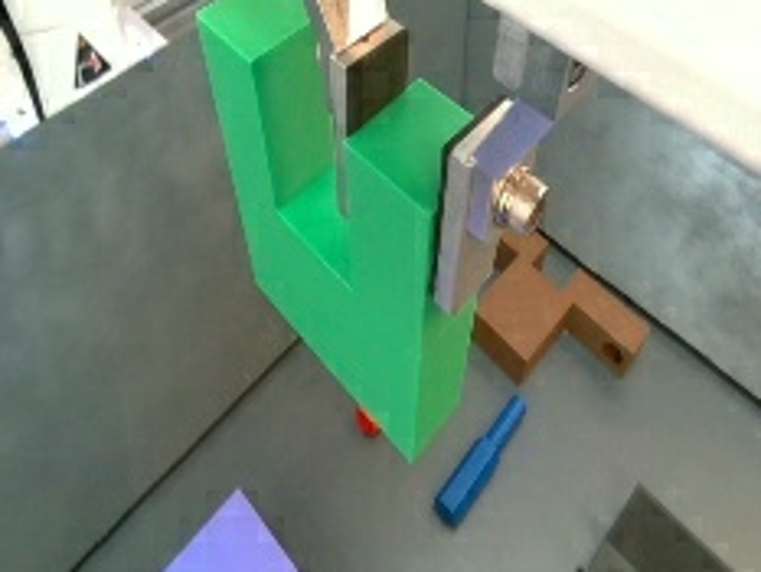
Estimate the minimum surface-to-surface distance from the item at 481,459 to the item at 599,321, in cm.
8 cm

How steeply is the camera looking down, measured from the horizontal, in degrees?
49°

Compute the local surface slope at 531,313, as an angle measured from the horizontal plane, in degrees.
0°

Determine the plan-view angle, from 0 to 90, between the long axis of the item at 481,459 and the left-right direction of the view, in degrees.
46°

